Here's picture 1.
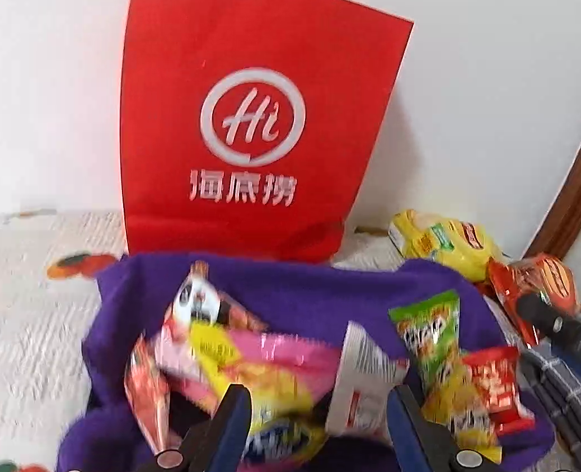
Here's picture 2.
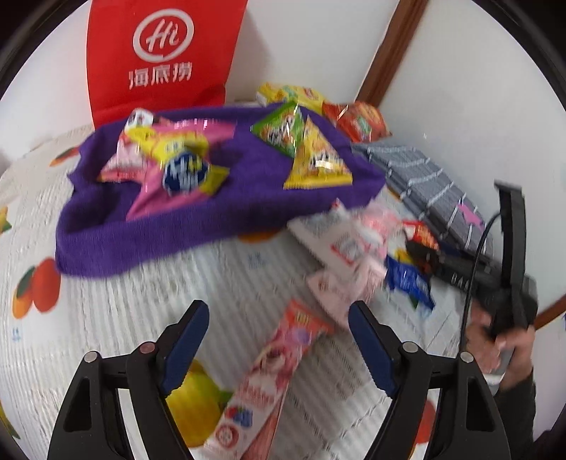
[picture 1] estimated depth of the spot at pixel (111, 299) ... 23.3 centimetres
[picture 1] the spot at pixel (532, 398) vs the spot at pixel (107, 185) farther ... The spot at pixel (107, 185)
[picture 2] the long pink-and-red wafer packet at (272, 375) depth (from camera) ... 11.3 centimetres
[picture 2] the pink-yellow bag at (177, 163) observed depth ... 13.5 centimetres
